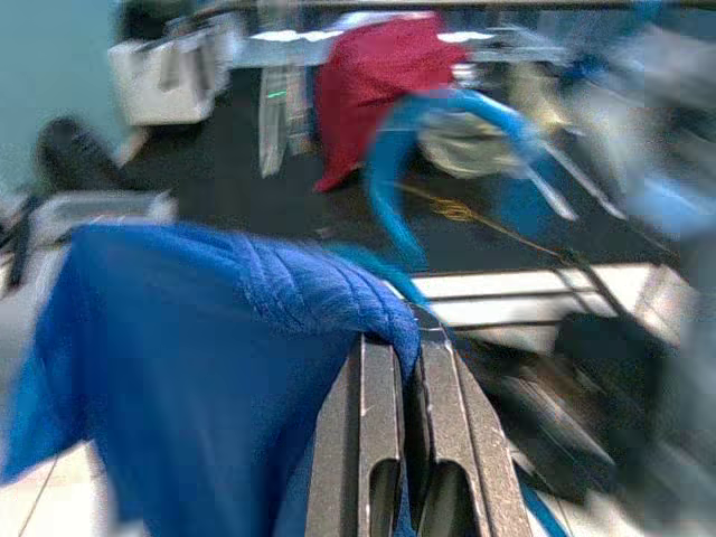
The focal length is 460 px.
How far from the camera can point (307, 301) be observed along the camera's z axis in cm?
9.9

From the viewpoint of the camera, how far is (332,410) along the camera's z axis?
75 millimetres

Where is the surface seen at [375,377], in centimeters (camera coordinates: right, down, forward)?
(0.2, 1.9, 7.8)

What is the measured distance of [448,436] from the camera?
0.228 feet

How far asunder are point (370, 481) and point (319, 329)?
41 mm

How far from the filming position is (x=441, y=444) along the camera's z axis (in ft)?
0.225

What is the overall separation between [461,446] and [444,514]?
1.0cm

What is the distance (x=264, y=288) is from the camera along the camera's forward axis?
107mm

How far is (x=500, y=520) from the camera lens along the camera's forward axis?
0.230 ft

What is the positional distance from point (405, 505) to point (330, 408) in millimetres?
19

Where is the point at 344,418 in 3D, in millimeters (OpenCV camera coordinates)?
(-3, 25, 73)

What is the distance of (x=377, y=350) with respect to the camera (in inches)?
3.29

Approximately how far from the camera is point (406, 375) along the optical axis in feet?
0.266

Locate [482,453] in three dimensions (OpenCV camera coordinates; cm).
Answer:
(1.8, 2.8, 6.8)

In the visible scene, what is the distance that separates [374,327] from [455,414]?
23 millimetres

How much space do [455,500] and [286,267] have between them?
0.207 ft

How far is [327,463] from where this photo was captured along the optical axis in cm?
6.9
